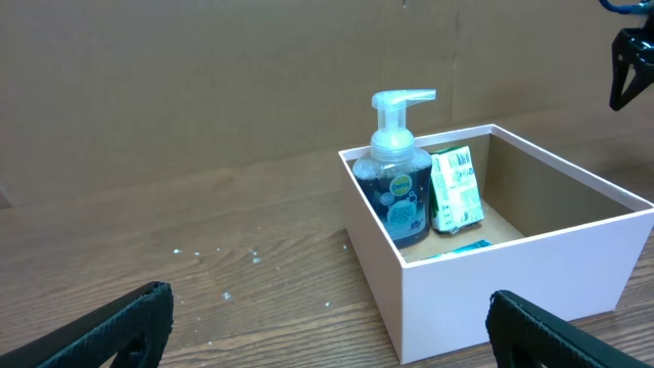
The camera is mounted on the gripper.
**Question:** Would the bottle at (391, 170) remain out ahead of the end effector after it moves 0.4 meters forward?
(a) No
(b) Yes
**Answer:** (a)

**Question:** Is the bottle at (391, 170) leftward or rightward of the gripper?
(a) right
(b) left
**Answer:** (a)

